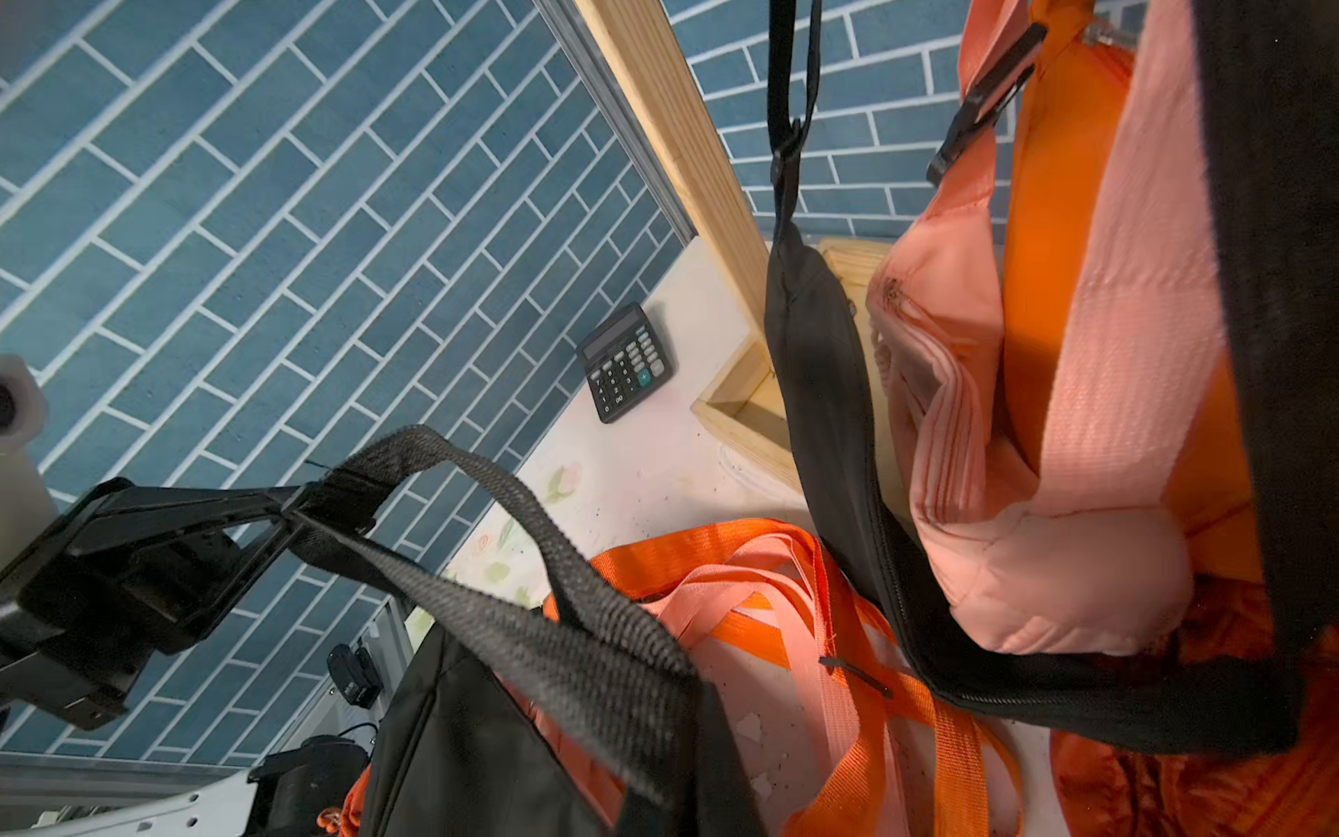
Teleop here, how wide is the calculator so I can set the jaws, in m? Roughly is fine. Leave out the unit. 0.12
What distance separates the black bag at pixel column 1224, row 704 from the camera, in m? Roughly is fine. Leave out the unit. 0.15
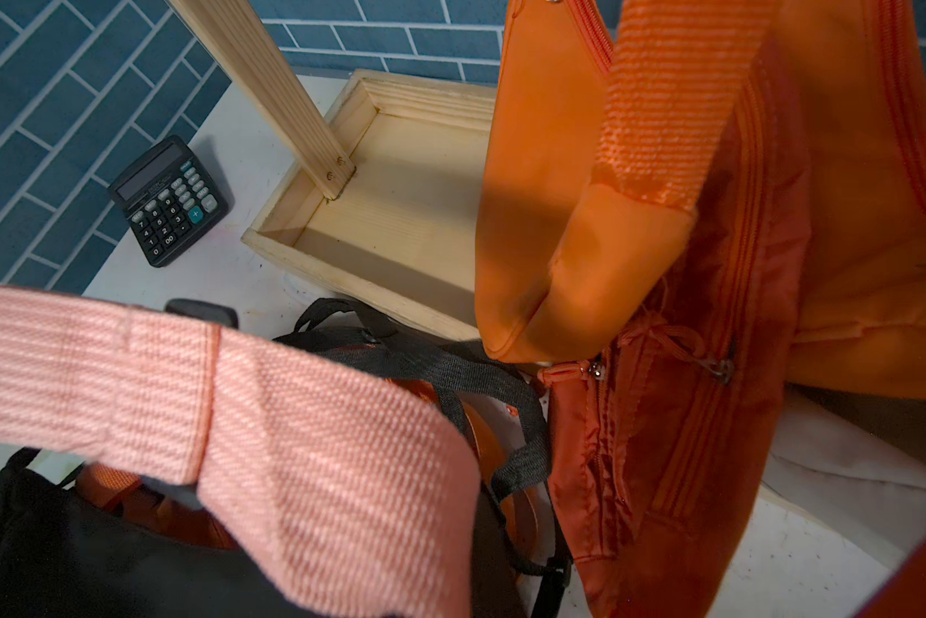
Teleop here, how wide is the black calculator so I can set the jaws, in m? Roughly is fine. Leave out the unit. 0.12
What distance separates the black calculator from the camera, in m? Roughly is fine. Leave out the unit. 0.49
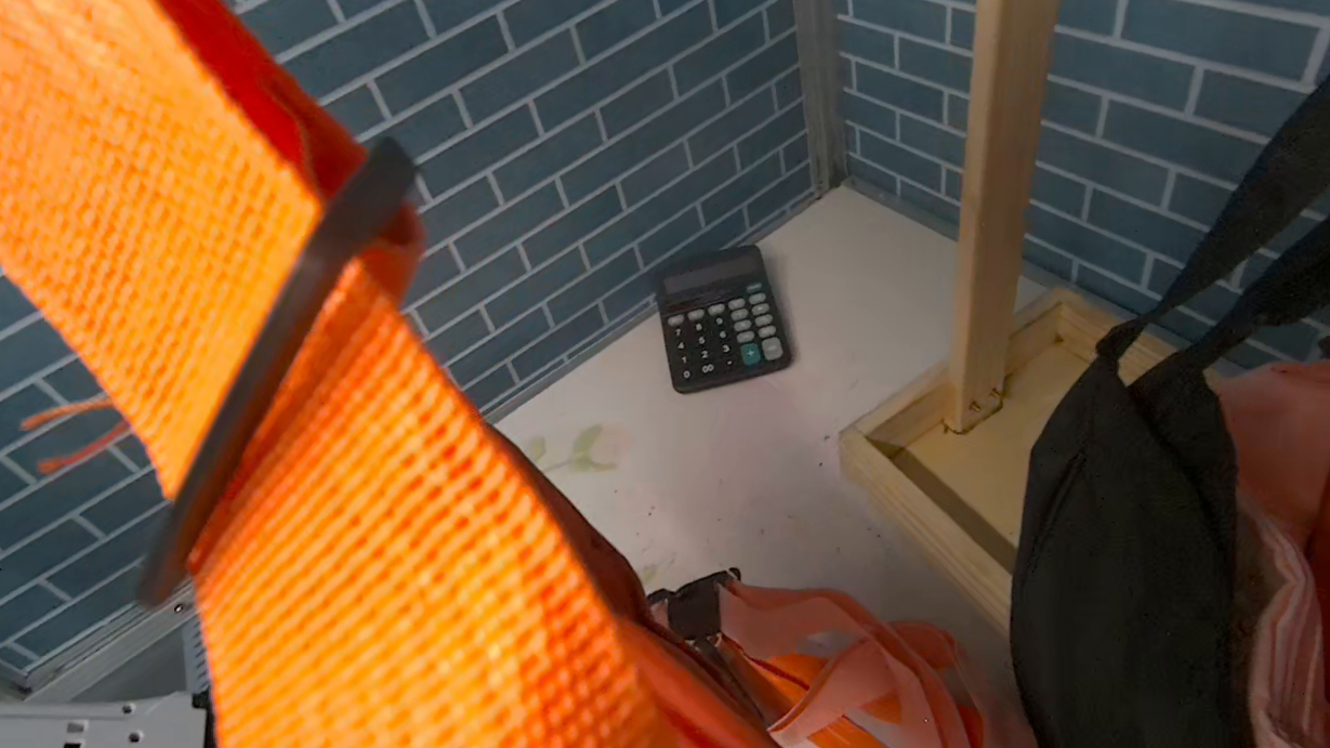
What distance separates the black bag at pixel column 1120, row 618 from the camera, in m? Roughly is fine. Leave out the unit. 0.35
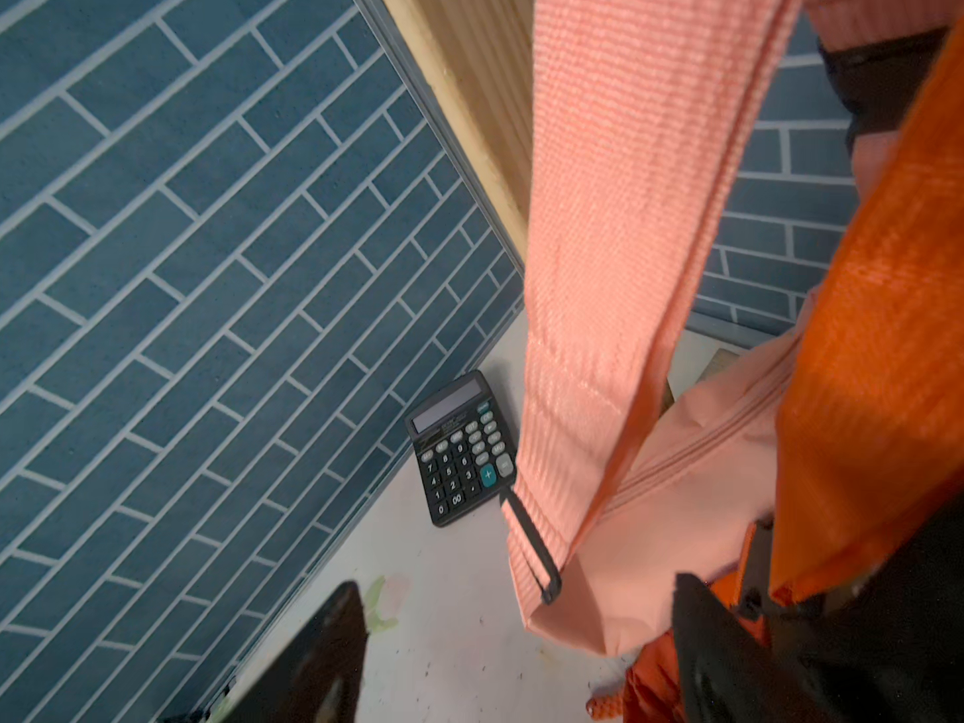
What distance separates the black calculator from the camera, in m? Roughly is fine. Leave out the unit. 0.53
